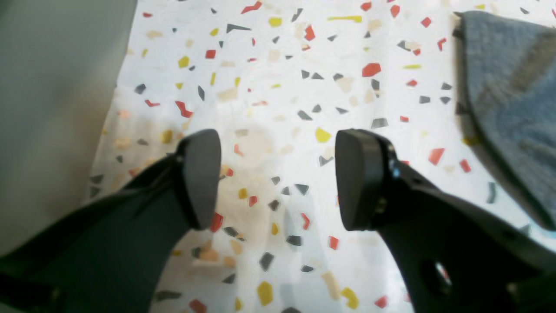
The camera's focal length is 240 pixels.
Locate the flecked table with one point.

[278, 65]

